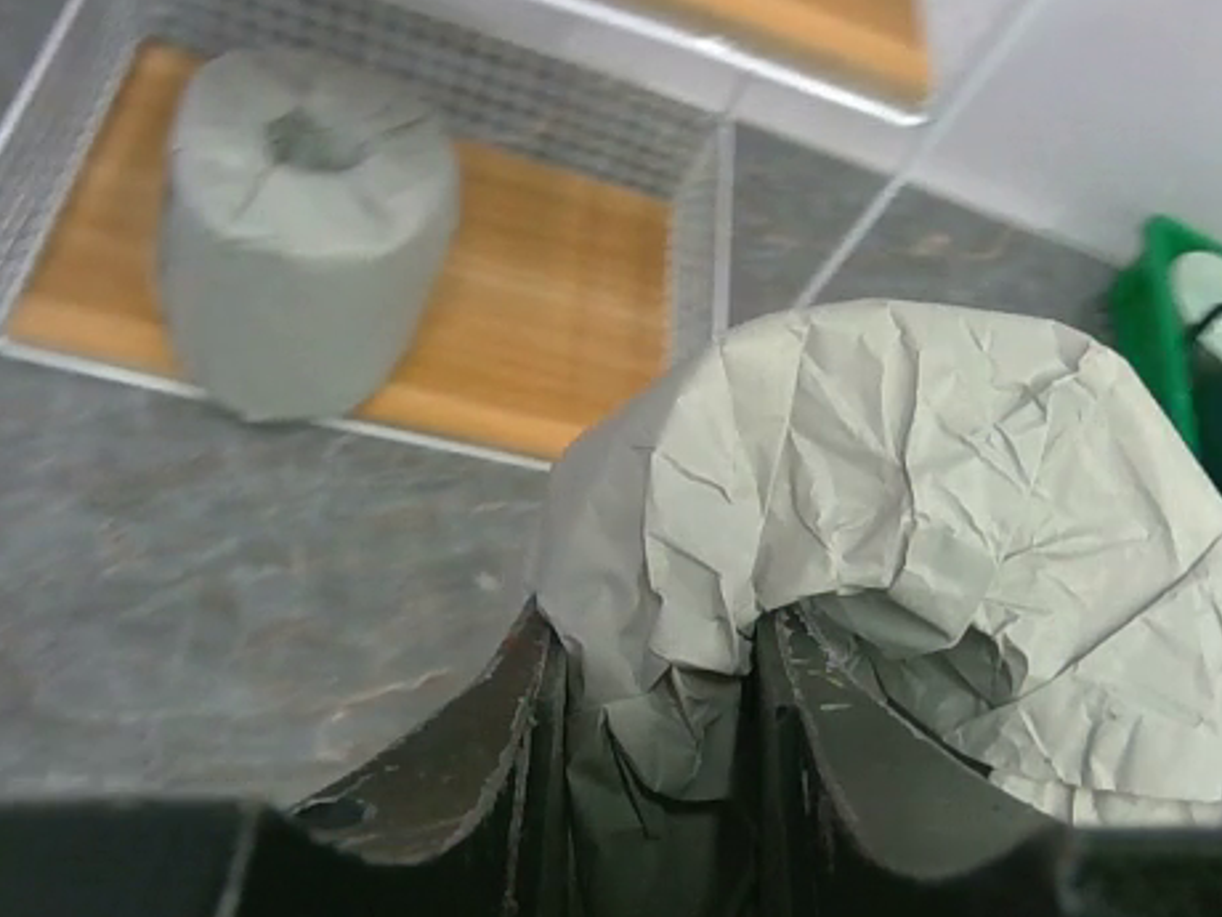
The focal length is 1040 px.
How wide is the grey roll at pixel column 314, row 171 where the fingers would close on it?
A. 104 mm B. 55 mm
A. 104 mm
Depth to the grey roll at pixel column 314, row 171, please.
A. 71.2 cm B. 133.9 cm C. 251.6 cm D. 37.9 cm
D. 37.9 cm
